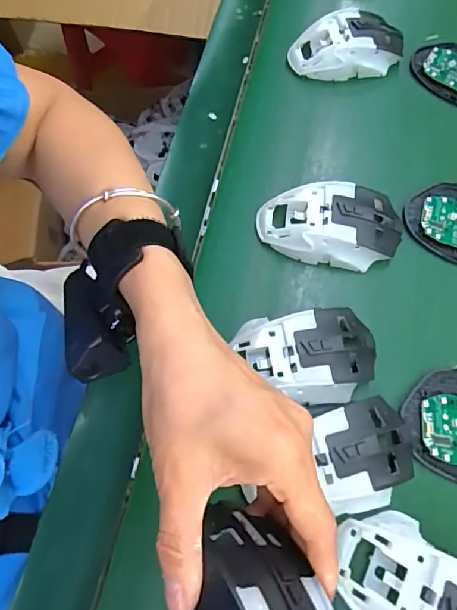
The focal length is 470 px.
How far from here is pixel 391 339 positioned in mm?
371

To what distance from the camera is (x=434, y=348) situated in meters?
0.37

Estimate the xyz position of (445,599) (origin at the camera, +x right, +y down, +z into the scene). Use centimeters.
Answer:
(12.3, 16.2, 29.5)

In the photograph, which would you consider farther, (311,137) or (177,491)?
(311,137)

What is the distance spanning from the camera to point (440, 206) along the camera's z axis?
0.40 metres

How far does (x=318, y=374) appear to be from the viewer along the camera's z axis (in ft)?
1.09

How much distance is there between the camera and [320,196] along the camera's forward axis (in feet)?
1.23

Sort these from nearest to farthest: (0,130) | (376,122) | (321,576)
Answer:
(321,576)
(0,130)
(376,122)

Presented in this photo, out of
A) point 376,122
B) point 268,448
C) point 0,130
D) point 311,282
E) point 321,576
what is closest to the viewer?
point 268,448

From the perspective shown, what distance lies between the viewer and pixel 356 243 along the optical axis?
371mm

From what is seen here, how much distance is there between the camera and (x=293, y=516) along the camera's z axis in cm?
21.6

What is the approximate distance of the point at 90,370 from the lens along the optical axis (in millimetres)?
276

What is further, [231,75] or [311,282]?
[231,75]

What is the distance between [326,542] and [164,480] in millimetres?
77

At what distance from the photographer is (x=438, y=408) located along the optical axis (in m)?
0.35

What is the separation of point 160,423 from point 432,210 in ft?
0.99

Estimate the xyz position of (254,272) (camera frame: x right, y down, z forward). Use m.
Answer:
(0.022, -0.030, 0.392)

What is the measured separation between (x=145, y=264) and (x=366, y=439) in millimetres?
185

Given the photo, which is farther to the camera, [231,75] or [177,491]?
[231,75]

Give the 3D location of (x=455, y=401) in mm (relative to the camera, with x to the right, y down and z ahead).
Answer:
(163, 66, 353)

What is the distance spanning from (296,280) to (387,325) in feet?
0.26

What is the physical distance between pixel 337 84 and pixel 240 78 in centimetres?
9.9
